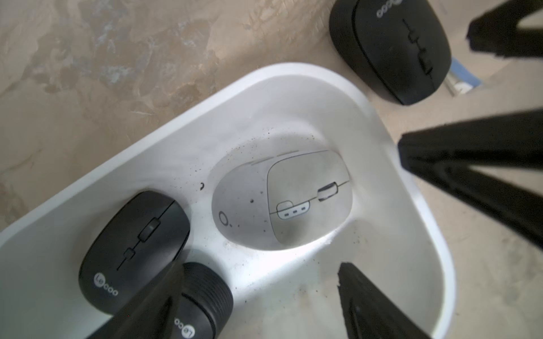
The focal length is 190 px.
the tipped black mouse at 206,299 depth value ... 14 cm
the tipped black mouse at 206,299 L-R distance from jaws ... 4 cm left
L/R of the flat black mouse at 135,249 w.r.t. gripper ... left
fingertip-to-grey mouse at 282,202 distance ... 4 cm
Image-frame vertical shift to point the jaws at the tipped black mouse at 206,299 ... down
forward distance from fingertips along the approach axis to the flat black mouse at 135,249 ... 3 cm
